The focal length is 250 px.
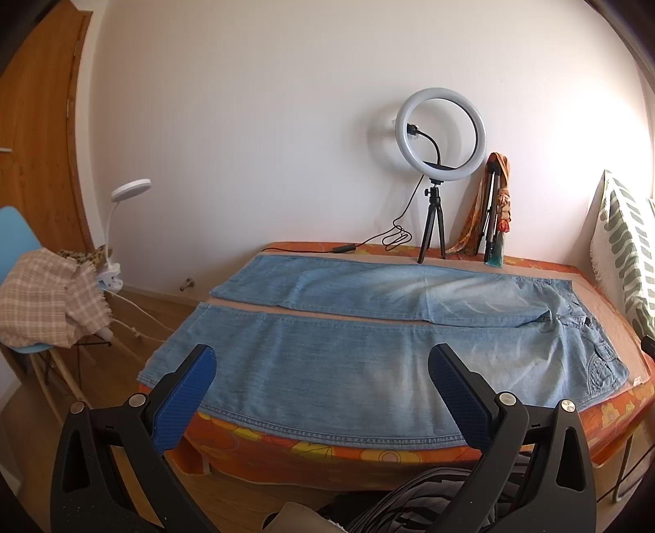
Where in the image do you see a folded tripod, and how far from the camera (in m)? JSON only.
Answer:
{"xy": [495, 213], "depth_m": 0.563}

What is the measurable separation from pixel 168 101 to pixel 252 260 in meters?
0.706

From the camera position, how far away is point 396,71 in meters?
0.498

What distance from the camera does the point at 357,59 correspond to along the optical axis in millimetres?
501

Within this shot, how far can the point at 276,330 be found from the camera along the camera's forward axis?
16.27 inches

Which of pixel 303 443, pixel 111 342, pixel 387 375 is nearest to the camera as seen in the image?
pixel 303 443

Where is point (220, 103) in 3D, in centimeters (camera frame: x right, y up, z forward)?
(-33.2, 54.1, 63.0)

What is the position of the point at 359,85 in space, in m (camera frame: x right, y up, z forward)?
(0.093, 0.502, 0.542)

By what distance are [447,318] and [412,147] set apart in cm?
46.3

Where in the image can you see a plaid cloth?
(45, 299)

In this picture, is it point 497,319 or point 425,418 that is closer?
point 425,418

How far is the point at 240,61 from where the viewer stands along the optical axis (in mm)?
549

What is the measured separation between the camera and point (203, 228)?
0.870 meters

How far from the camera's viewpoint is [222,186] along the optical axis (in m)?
0.771

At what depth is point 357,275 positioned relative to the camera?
1.882ft

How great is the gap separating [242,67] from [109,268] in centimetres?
69.7

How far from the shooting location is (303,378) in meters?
0.324

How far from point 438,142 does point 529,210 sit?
0.357 m

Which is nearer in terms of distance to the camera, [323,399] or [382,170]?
[323,399]
